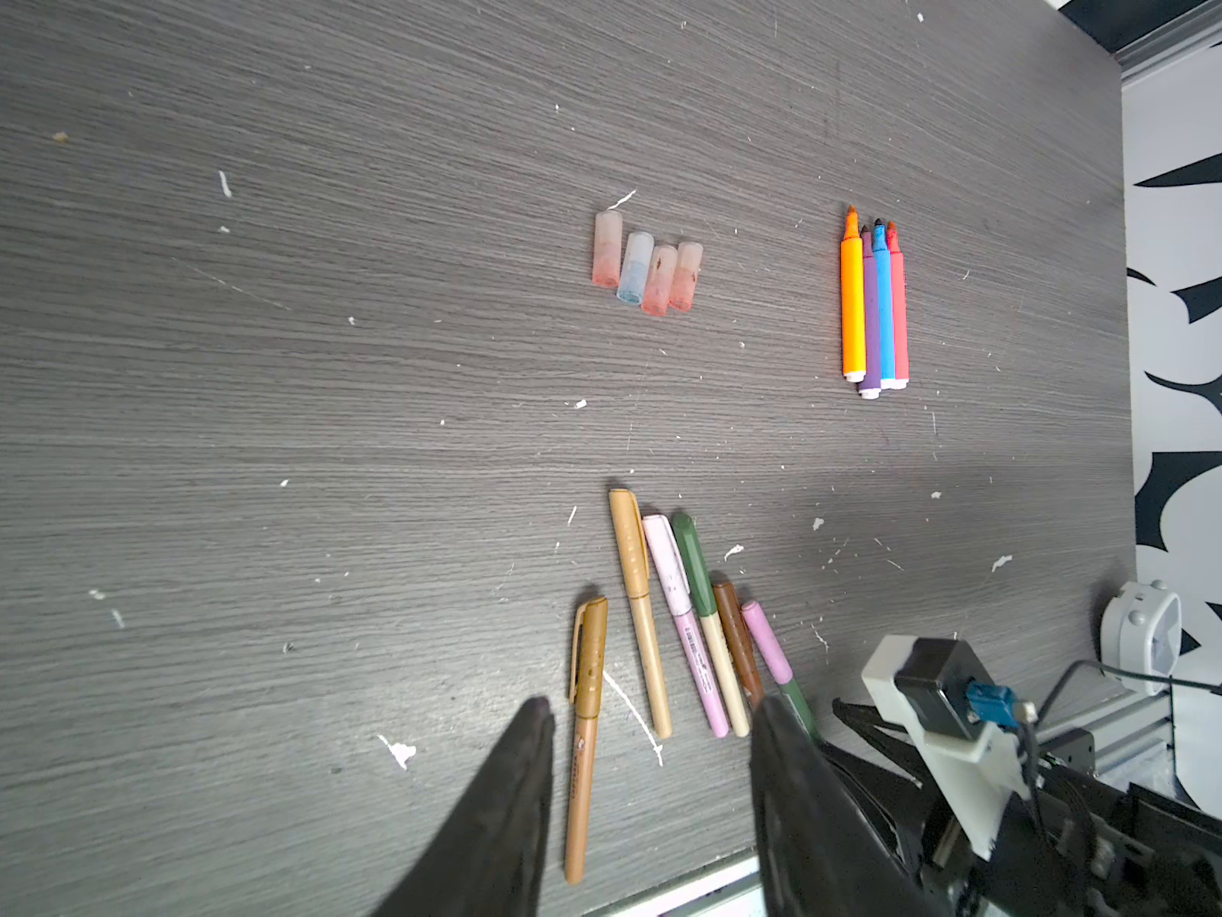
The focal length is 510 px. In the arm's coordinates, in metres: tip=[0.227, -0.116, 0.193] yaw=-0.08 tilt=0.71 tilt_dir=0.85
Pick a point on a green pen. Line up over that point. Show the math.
Green pen: pixel (683, 526)
Where the gripper would land: (472, 577)
Gap right in the picture: about 0.118 m
Gap up in the picture: about 0.020 m
Picture right, in the arm's axes = (cos(yaw), sin(yaw)) = (cos(-0.08), sin(-0.08)) = (0.997, -0.080)
Picture up, in the arm's axes = (-sin(yaw), cos(yaw)) = (0.080, 0.997)
Move = gap right * picture right + gap up * picture up = 0.118 * (0.997, -0.080) + 0.020 * (0.080, 0.997) = (0.119, 0.010) m
New position = tip + move = (0.227, -0.116) + (0.119, 0.010) = (0.346, -0.106) m
Length of the move = sqrt(0.119^2 + 0.010^2) = 0.119 m
Lined up before moving (within 0.02 m)? 0.119 >= 0.02, so no
